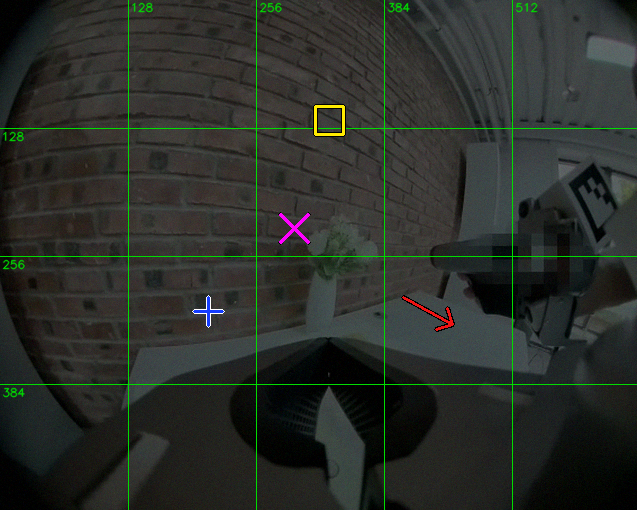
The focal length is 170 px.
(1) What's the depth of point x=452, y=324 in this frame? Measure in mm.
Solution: 555 mm
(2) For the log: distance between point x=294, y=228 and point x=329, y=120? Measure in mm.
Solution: 324 mm
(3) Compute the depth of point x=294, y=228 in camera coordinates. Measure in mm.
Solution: 428 mm
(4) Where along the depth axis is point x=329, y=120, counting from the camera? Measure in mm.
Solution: 404 mm
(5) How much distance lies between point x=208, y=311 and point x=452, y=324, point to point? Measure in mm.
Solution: 854 mm
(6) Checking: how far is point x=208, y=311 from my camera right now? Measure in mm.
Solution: 351 mm
